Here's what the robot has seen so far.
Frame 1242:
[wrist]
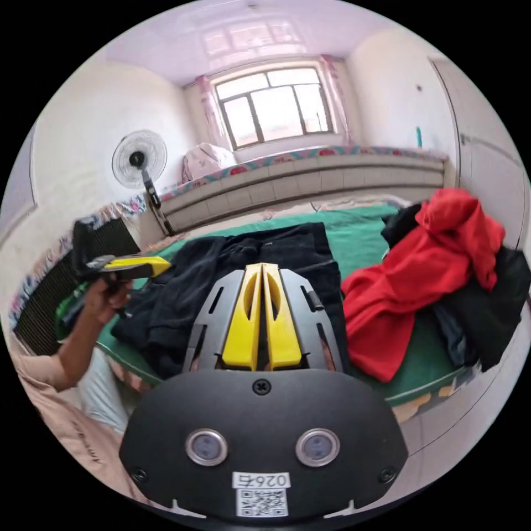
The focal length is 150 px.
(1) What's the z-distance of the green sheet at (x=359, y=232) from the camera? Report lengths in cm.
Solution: 58 cm
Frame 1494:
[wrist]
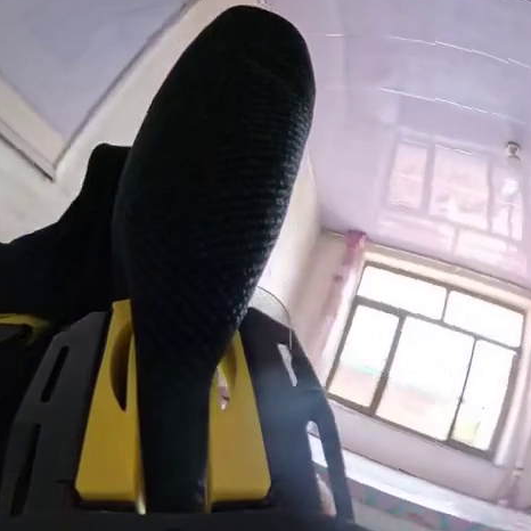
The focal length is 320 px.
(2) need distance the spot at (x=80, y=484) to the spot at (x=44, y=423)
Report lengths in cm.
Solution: 2 cm
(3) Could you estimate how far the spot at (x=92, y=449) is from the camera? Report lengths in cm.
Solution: 6 cm
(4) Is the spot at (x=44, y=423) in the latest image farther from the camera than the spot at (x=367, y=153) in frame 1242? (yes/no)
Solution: no
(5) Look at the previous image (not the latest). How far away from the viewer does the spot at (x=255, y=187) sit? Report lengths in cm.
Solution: 153 cm
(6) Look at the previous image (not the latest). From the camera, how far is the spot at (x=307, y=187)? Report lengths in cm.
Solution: 149 cm
